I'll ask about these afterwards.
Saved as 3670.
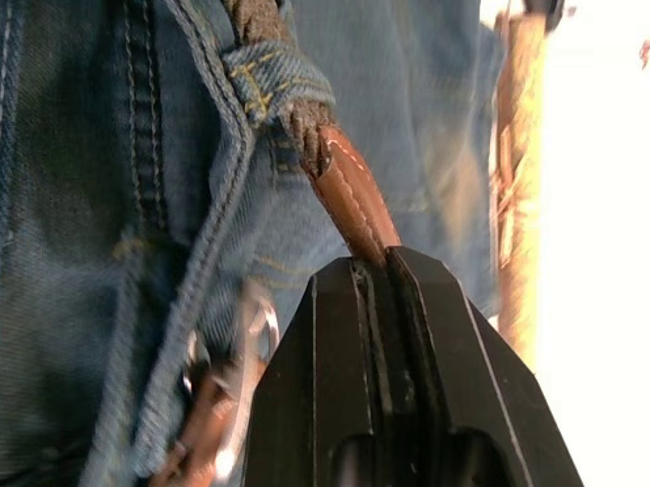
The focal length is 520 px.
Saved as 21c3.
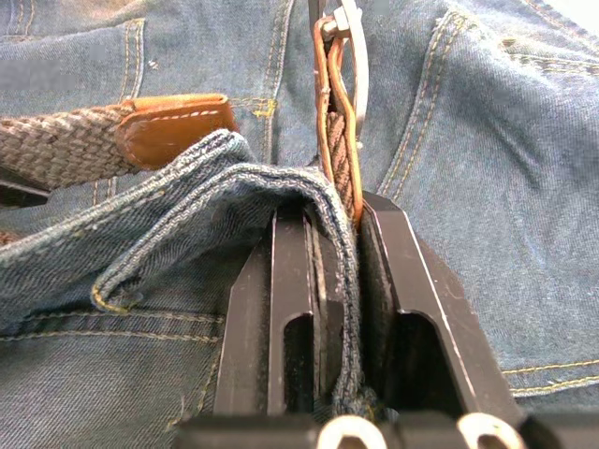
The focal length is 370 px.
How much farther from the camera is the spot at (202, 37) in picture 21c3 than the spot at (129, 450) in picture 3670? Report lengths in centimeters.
10 cm
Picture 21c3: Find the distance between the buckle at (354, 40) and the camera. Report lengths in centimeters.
8 cm
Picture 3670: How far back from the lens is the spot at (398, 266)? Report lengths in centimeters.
8 cm
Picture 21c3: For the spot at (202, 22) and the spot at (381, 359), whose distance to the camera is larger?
The spot at (202, 22)
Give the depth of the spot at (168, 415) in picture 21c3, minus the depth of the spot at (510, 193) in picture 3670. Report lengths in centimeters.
-48 cm
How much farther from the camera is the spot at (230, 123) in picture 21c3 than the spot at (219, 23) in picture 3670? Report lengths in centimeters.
2 cm
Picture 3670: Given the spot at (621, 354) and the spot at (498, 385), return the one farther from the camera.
The spot at (621, 354)
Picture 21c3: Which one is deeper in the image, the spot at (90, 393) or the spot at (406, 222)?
The spot at (90, 393)
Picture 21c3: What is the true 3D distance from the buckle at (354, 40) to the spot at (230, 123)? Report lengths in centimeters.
4 cm
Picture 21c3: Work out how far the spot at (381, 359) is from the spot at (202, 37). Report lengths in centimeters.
20 cm
